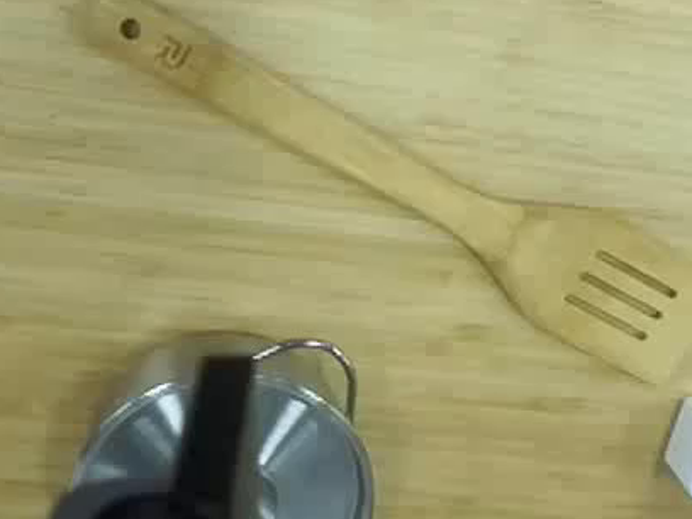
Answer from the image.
How far back from the lens is the surface at <652, 165>? [cm] Leave out the unit. 53.1
What's the depth to the surface at <65, 290>? [cm] Leave out the unit. 51.5
Range to the surface at <523, 348>? [cm] Leave out the unit. 55.7
Tell me how far into the scene the surface at <640, 282> sits, measured from the camera. [cm] Leave out the unit. 54.6
How far away from the viewer does the surface at <401, 289> sit? [cm] Leave out the unit. 53.6
Range to the surface at <560, 311>? [cm] Leave out the unit. 54.4
Say the depth of the surface at <289, 489>. [cm] Leave out the unit. 49.4
